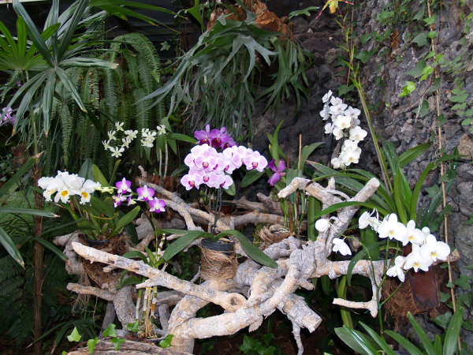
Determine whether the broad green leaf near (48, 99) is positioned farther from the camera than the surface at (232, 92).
no

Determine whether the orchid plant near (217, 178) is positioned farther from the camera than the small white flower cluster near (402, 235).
yes

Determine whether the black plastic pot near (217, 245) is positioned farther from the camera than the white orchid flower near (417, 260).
yes

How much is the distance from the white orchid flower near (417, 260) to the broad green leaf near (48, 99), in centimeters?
143.6 centimeters

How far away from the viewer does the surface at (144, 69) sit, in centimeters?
263.8 centimeters

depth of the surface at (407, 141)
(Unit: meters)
1.925 meters

